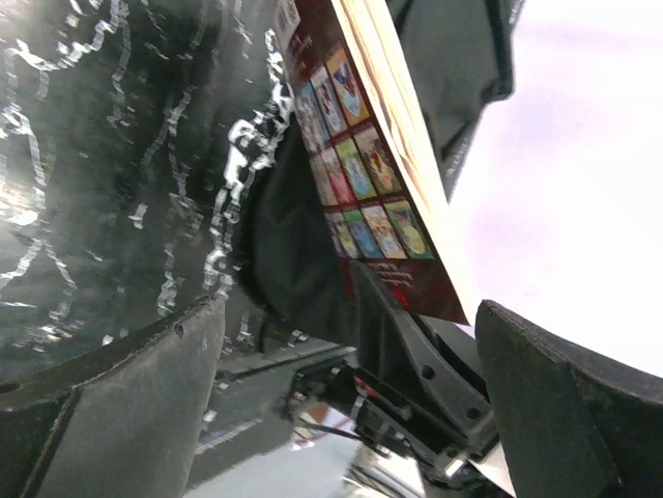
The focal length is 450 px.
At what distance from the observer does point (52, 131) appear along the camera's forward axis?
9.38 inches

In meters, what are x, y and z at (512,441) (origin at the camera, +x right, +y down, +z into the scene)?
(0.046, 0.049, 0.111)

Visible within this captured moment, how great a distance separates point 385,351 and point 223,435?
0.900ft

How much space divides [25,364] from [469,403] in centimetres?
26.0

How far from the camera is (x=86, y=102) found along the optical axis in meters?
0.247

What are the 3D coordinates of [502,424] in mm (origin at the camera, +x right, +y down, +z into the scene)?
(47, 48, 118)

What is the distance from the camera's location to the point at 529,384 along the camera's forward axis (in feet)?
0.329

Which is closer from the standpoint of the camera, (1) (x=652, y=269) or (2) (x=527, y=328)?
(2) (x=527, y=328)

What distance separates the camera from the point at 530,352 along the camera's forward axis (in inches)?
3.91

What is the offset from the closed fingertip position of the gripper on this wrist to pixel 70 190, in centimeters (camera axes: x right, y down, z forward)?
(-15.1, -5.2, 10.8)

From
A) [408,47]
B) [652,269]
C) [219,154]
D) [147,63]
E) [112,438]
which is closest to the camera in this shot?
[112,438]

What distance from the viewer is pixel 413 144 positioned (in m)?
0.201

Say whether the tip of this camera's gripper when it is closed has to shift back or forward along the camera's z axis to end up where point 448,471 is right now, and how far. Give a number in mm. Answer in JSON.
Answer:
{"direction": "forward", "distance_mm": 87}

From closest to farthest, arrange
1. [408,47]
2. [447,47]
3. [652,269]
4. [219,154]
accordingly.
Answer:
1. [219,154]
2. [408,47]
3. [447,47]
4. [652,269]

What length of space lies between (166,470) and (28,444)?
0.051 meters

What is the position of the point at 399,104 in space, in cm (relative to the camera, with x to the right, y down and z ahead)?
(3.0, -6.4, 19.7)

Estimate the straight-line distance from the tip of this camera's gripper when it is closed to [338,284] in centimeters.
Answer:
24.5

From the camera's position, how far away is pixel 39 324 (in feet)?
0.887

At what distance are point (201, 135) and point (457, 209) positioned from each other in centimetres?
60.7

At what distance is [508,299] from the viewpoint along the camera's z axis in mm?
776

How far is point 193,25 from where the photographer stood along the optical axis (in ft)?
0.918

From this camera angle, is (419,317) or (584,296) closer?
(419,317)

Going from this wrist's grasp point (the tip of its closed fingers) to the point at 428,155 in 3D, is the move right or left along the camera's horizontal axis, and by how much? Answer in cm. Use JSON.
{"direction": "right", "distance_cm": 3.9}

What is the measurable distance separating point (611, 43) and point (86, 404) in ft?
2.911

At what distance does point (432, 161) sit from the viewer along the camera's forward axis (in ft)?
0.678

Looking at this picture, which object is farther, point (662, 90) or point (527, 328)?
point (662, 90)

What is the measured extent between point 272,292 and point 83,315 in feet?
0.506
